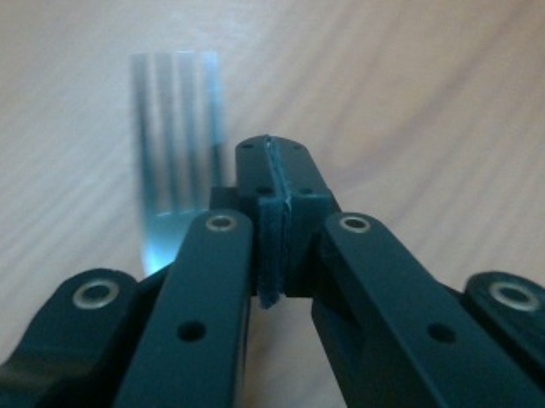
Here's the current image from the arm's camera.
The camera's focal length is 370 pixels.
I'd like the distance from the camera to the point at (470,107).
0.13 m
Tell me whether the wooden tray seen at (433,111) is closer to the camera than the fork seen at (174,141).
no
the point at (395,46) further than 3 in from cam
yes
